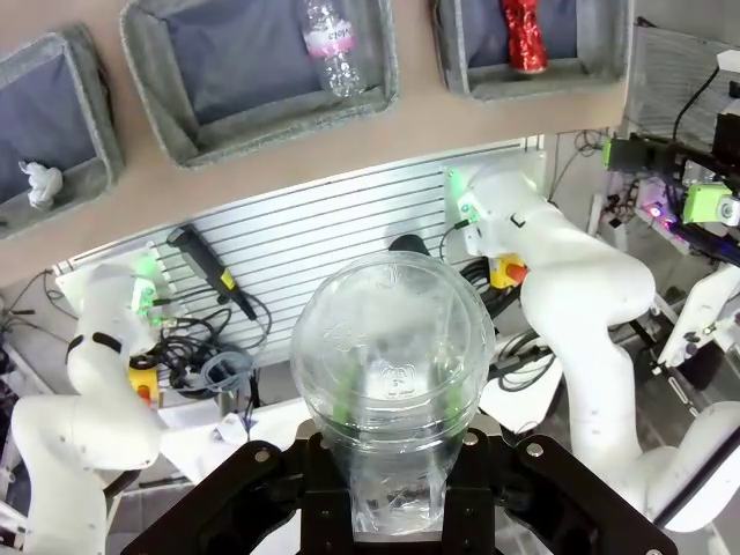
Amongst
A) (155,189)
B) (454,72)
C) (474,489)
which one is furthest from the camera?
(155,189)

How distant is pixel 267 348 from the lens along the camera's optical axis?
38.22 inches

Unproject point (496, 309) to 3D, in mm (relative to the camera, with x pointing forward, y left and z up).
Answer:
(1053, -313, -61)

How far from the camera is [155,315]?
0.757 m

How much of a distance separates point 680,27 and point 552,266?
6.221ft

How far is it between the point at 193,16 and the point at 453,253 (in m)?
0.708

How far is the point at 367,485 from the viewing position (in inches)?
4.00

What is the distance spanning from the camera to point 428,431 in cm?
8.8

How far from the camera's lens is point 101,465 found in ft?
1.569

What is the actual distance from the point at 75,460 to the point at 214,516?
54.2 centimetres

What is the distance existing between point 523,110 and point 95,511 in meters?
0.834

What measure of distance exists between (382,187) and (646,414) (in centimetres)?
275.5

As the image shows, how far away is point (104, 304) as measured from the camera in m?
0.651

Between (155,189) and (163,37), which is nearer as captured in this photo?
(163,37)

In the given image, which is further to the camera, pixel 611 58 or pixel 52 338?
pixel 52 338

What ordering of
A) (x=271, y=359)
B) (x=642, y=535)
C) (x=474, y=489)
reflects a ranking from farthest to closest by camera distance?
(x=271, y=359), (x=474, y=489), (x=642, y=535)

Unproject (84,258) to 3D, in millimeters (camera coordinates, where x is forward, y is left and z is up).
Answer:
(685, 569, 54)

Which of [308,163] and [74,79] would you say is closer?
[74,79]

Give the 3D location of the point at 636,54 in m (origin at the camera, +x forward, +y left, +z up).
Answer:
(1.276, -1.055, 0.932)

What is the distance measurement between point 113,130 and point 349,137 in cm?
31.9

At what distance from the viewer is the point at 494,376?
41.84 inches

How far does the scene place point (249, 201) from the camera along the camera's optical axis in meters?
0.726

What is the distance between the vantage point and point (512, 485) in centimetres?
9.8
